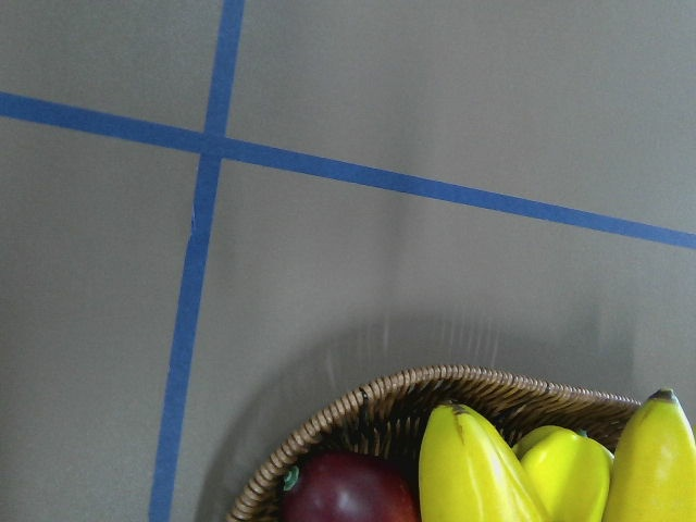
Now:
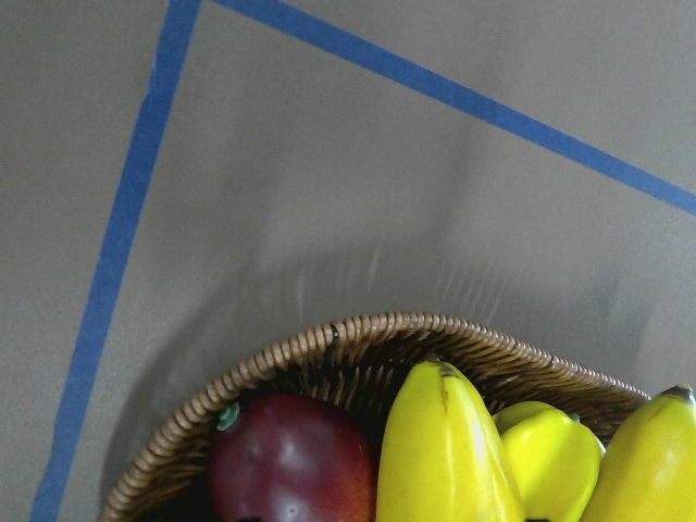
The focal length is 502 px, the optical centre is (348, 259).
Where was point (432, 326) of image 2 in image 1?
[441, 375]
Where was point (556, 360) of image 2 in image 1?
[551, 386]
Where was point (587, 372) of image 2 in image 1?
[581, 391]
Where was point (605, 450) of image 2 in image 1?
[613, 457]
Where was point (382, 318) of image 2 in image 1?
[399, 375]
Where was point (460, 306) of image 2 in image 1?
[465, 354]
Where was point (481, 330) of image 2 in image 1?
[482, 371]
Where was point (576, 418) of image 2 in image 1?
[584, 433]
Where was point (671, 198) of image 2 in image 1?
[625, 230]
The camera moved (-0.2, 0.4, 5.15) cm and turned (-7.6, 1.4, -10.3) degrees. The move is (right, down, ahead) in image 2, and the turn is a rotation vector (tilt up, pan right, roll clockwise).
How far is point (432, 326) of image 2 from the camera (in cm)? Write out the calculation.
In image 1: (441, 375)
Lens distortion: small
With the camera's turn undone = (441, 375) rotated by (7.6, -1.4, 10.3) degrees = (411, 320)
Parallax in x = 411 - 432 = -21 px
Pixels from centre = 411 - 348 = 63 px
Depth = (focal length · move right - pixels from centre · move ahead) / parallax = (502 · (-0.2) - 63 · 5.15) / (-21) = (-100.4 - 324.45) / (-21) = -424.85 / (-21) = 20.2 cm
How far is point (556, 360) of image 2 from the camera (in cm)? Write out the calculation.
In image 1: (551, 386)
Lens distortion: small
With the camera's turn undone = (551, 386) rotated by (7.6, -1.4, 10.3) degrees = (512, 348)
Parallax in x = 512 - 556 = -44 px
Pixels from centre = 512 - 348 = 164 px
Depth = (focal length · move right - pixels from centre · move ahead) / parallax = (502 · (-0.2) - 164 · 5.15) / (-44) = (-100.4 - 844.6) / (-44) = -945 / (-44) = 21.5 cm
